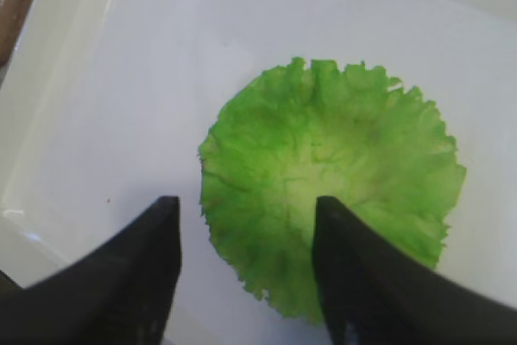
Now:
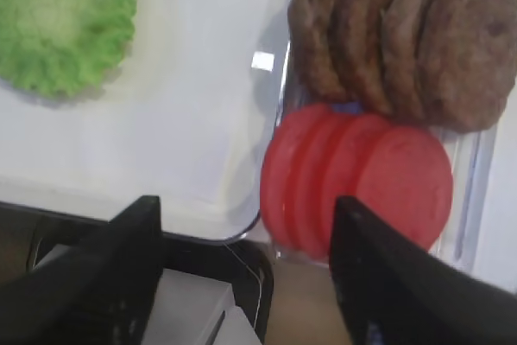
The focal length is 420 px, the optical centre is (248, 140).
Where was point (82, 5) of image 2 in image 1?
[357, 193]
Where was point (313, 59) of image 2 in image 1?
out of view
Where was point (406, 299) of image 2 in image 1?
on the gripper
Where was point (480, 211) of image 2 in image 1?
out of view
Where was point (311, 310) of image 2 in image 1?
out of view
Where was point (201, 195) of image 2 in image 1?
out of view
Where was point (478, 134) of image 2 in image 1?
out of view
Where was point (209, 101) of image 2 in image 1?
out of view
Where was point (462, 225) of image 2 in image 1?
out of view
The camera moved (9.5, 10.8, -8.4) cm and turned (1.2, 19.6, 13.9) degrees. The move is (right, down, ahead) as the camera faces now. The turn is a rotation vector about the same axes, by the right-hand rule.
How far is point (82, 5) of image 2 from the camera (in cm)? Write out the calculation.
In image 1: (357, 193)
Lens distortion: small
With the camera's turn undone = (357, 193) rotated by (-1.2, -19.6, -13.9) degrees = (223, 190)
Parallax in y = 190 - 5 = 185 px
Pixels from centre = 190 - 140 = 50 px
Depth = (focal length * move down - pixels from centre * move ahead) / parallax = (420 * 10.8 - 50 * (-8.4)) / 185 = (4536 - (-420)) / 185 = 4956 / 185 = 26.8 cm
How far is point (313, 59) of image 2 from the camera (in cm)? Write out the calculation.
In image 1: out of view, so can't triangulate
Depth by eye: about 21.1 cm
